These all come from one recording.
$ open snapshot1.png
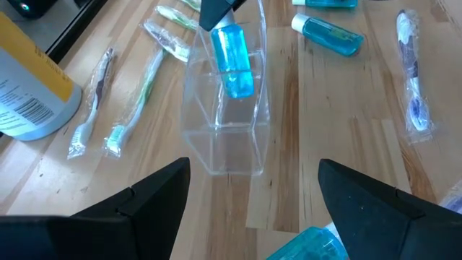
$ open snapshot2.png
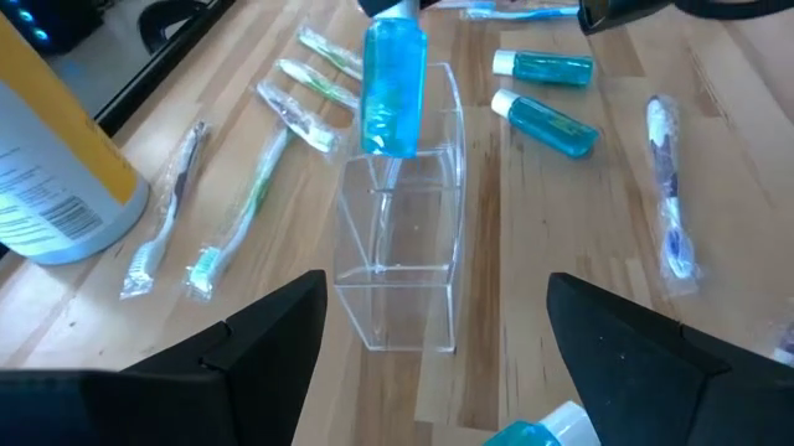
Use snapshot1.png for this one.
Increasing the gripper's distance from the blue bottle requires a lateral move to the left.
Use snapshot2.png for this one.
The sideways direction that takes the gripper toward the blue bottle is right.
